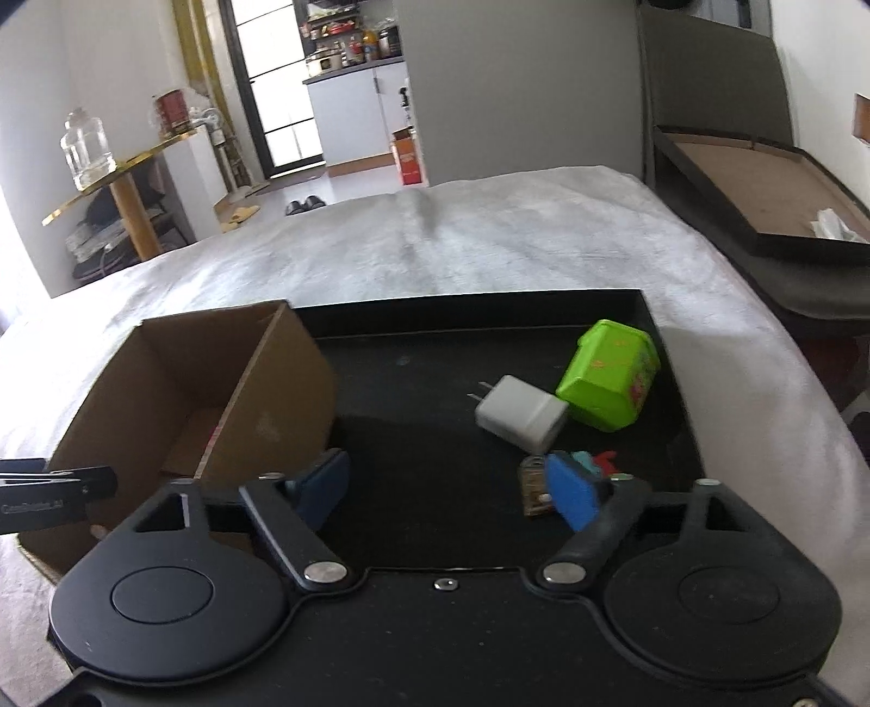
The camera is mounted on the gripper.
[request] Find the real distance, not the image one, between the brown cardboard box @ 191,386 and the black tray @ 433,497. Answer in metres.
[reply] 0.201 metres.
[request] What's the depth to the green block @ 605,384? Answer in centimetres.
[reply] 20.0 centimetres.
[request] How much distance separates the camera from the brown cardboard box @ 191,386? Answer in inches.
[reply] 10.4 inches.
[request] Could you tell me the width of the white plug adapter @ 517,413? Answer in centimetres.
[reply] 4.7 centimetres.
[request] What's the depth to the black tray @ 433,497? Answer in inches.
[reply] 8.3 inches.
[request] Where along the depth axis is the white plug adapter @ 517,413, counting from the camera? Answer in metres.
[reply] 0.224 metres.
